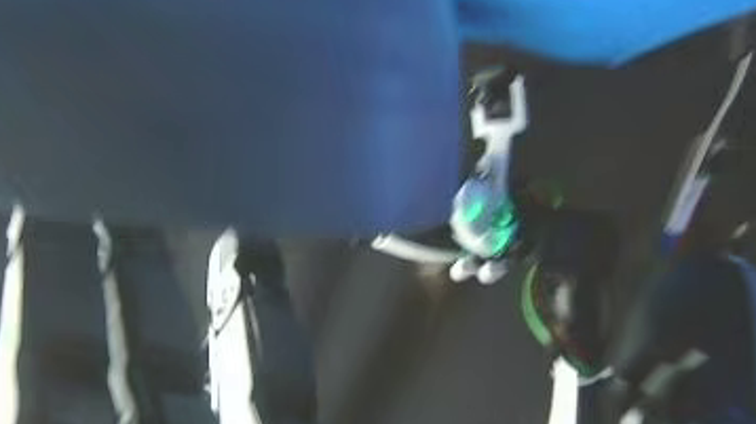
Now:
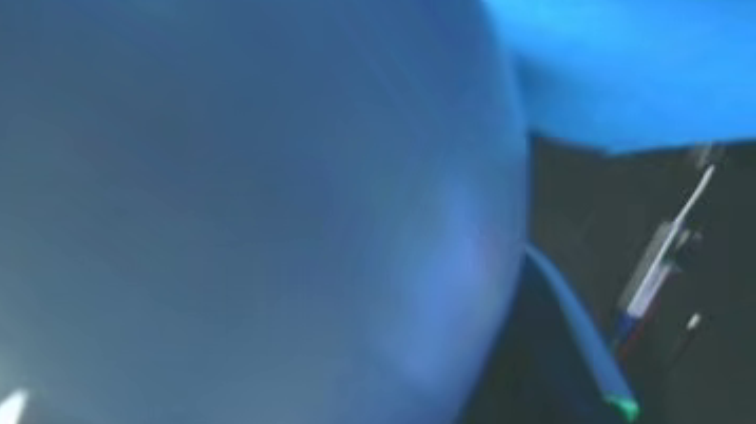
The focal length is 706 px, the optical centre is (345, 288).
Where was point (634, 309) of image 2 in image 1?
[675, 224]
